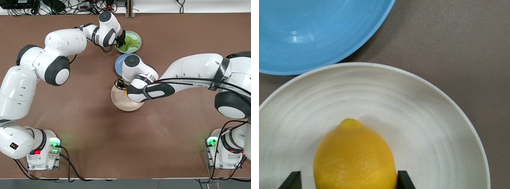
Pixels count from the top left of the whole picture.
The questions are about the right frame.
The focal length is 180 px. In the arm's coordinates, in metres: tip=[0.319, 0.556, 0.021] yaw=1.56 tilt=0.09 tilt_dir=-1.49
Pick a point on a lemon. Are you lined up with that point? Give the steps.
Lemon: pixel (354, 170)
Spot straight below the gripper: (349, 175)
Error right in the image ≈ 0.010 m
Error up in the image ≈ 0.024 m
Image right, in the arm's axes = (cos(yaw), sin(yaw)) = (cos(1.56), sin(1.56)) = (0.011, 1.000)
Image up, in the arm's axes = (-sin(yaw), cos(yaw)) = (-1.000, 0.011)
Move = error right × image right + error up × image up = 0.010 × (0.011, 1.000) + 0.024 × (-1.000, 0.011) = (-0.024, 0.010) m
New position = tip + move = (0.319, 0.556) + (-0.024, 0.010) = (0.295, 0.566) m
Distance to move = √((-0.024)² + 0.010²) = 0.026 m
Lined up (within 0.02 m)? 0.026 ≥ 0.02, so no
